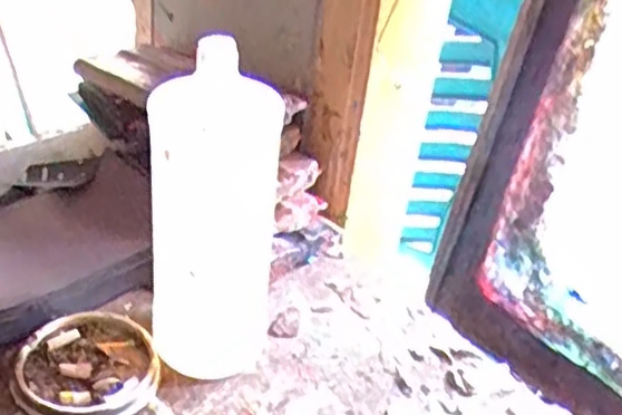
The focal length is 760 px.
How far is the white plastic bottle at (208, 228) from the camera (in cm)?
51.0
